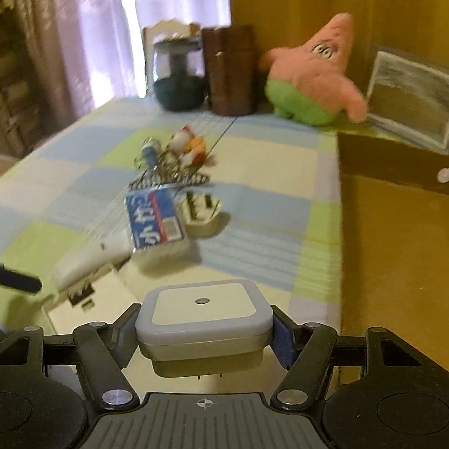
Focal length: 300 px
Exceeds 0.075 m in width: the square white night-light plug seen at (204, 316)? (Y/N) N
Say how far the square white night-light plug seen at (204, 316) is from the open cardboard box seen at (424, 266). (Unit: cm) 27.4
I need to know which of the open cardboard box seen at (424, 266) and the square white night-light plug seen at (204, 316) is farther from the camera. open cardboard box
